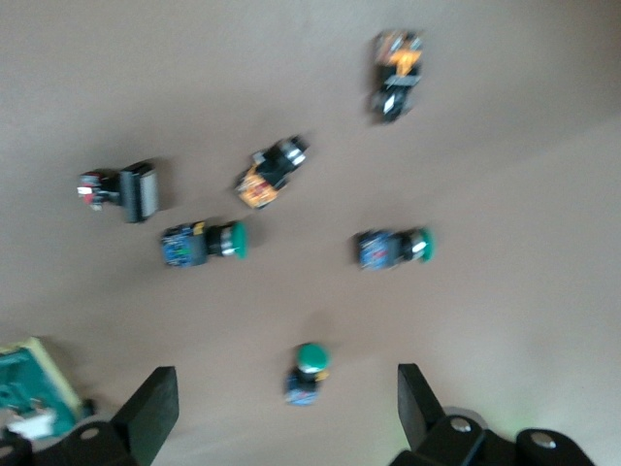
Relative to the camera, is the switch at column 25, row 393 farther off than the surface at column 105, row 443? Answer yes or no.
yes
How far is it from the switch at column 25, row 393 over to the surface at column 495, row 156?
55.0 centimetres
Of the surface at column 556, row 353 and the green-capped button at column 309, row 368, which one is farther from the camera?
the surface at column 556, row 353
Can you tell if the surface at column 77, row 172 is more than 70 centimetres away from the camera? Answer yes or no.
no
